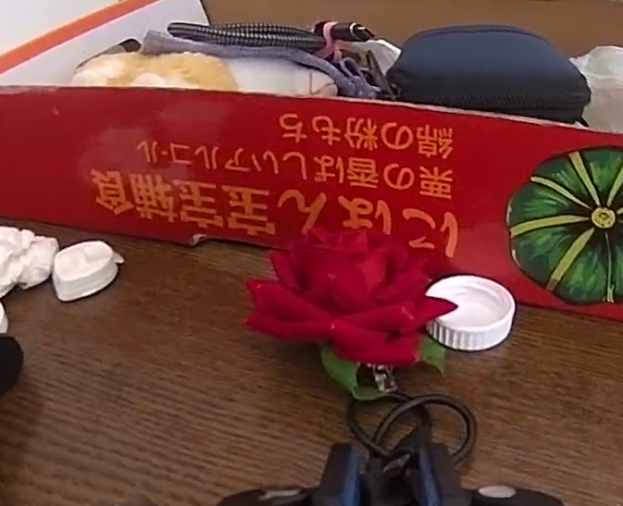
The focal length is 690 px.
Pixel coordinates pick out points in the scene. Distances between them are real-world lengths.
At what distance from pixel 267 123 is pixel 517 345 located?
0.11 meters

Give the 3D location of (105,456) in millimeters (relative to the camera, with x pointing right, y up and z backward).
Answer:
(-61, -58, -189)

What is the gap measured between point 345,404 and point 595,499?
0.08 m

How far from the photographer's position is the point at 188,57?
0.31 m

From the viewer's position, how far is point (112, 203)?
28.4 cm

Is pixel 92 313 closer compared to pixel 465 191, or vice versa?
pixel 465 191

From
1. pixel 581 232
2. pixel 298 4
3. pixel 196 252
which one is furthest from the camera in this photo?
pixel 298 4

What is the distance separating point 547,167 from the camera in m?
0.20

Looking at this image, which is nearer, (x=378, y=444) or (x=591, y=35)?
(x=378, y=444)

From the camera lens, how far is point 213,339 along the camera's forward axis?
0.23m

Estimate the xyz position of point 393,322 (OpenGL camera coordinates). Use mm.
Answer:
(23, -19, -191)

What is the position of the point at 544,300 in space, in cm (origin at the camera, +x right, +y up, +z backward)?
(8.0, -1.6, -22.8)

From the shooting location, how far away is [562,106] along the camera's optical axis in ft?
0.68

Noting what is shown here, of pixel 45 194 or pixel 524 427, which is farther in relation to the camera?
pixel 45 194

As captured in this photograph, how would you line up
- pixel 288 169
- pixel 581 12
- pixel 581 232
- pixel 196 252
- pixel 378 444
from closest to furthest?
pixel 378 444 → pixel 581 232 → pixel 288 169 → pixel 196 252 → pixel 581 12

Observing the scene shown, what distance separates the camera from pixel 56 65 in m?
0.35

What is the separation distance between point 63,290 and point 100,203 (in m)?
0.05

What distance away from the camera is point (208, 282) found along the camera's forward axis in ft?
0.85

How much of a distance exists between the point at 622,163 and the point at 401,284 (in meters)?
0.08

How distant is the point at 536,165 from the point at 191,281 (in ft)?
0.44

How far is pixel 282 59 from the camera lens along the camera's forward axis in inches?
13.60

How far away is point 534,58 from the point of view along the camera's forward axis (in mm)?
218

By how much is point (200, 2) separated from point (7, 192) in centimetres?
22.6
